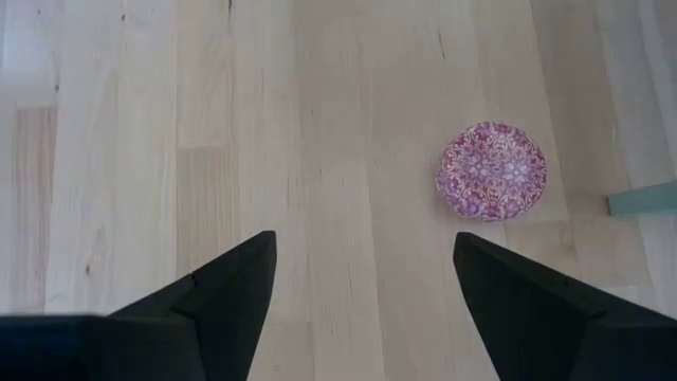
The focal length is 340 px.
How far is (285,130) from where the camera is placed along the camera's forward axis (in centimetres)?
25.5

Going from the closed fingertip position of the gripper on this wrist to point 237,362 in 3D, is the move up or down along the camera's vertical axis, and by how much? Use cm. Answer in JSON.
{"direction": "down", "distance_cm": 2.1}

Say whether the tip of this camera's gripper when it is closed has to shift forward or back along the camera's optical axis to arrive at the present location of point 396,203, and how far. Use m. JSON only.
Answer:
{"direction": "forward", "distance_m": 0.136}

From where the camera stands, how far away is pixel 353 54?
263 millimetres

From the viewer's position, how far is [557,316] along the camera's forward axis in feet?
0.207

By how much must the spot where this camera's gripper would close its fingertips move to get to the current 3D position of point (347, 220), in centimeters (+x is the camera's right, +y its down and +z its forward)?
(-0.3, 0.5, 13.4)

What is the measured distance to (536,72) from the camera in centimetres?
25.8

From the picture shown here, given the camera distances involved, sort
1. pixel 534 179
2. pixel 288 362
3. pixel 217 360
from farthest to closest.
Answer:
pixel 288 362, pixel 534 179, pixel 217 360

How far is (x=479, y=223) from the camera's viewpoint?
24.1 cm

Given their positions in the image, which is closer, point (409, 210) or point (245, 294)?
point (245, 294)

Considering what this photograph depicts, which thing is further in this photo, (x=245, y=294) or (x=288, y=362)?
(x=288, y=362)

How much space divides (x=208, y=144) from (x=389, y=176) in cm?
13.6

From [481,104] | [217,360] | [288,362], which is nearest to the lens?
[217,360]

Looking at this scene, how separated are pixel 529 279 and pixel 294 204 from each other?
189 millimetres

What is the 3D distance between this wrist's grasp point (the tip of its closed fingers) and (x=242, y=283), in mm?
45

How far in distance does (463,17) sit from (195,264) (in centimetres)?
27.5

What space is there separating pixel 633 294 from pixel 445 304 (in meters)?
0.128

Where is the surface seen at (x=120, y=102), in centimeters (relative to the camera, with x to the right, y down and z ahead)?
(-16.7, -6.6, 26.2)

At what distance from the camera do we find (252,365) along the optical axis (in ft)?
0.754

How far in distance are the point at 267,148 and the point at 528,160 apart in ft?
0.572

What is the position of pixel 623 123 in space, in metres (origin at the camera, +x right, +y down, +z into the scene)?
(0.212, -0.048, 0.250)

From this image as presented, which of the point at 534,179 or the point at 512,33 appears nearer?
the point at 534,179

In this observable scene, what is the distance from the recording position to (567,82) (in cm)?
25.6

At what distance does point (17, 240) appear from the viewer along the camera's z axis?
247 millimetres

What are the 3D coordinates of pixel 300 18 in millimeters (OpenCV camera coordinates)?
(-28, -134, 269)

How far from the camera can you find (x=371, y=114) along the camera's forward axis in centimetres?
25.6

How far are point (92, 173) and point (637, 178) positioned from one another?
0.398 meters
